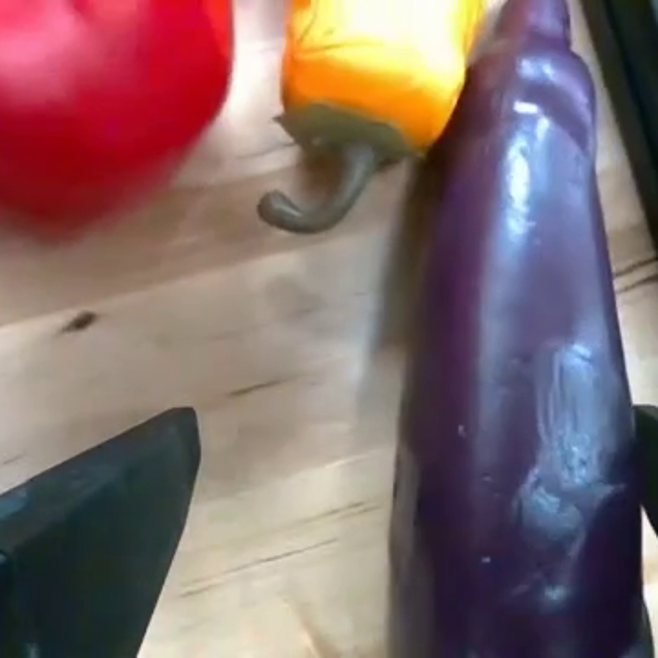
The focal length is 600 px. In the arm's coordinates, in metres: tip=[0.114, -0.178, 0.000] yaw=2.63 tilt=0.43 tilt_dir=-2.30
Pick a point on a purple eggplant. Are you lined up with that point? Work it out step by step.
Purple eggplant: pixel (520, 366)
Where the gripper would land: (424, 431)
Gap right in the image ≈ 0.011 m
Gap up in the image ≈ 0.012 m
Image right, in the arm's axes = (cos(yaw), sin(yaw)) = (cos(2.63), sin(2.63)) = (-0.872, 0.490)
Image up, in the arm's axes = (-sin(yaw), cos(yaw)) = (-0.490, -0.872)
Move = gap right × image right + gap up × image up = 0.011 × (-0.872, 0.490) + 0.012 × (-0.490, -0.872) = (-0.015, -0.005) m
New position = tip + move = (0.114, -0.178) + (-0.015, -0.005) = (0.099, -0.183) m
Distance to move = √((-0.015)² + (-0.005)²) = 0.016 m
Lined up (within 0.02 m)? 0.016 < 0.02, so yes
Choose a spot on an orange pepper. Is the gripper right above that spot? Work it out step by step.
Orange pepper: pixel (373, 66)
Where the gripper would land: (424, 431)
Gap right in the image ≈ -0.010 m
Gap up in the image ≈ 0.059 m
Image right, in the arm's axes = (cos(yaw), sin(yaw)) = (cos(2.63), sin(2.63)) = (-0.872, 0.490)
Image up, in the arm's axes = (-sin(yaw), cos(yaw)) = (-0.490, -0.872)
Move = gap right × image right + gap up × image up = -0.010 × (-0.872, 0.490) + 0.059 × (-0.490, -0.872) = (-0.020, -0.056) m
New position = tip + move = (0.114, -0.178) + (-0.020, -0.056) = (0.094, -0.234) m
Distance to move = √((-0.020)² + (-0.056)²) = 0.059 m
Lined up (within 0.02 m)? 0.059 ≥ 0.02, so no
